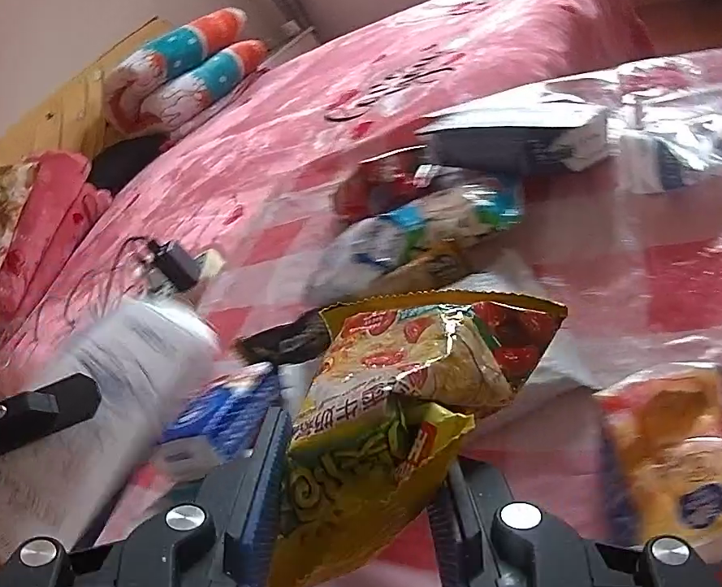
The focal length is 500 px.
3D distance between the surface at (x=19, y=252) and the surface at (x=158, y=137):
32 in.
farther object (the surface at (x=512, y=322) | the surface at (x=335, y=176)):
The surface at (x=335, y=176).
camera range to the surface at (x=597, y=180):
11 in.
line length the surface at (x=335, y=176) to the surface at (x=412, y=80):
20 in.
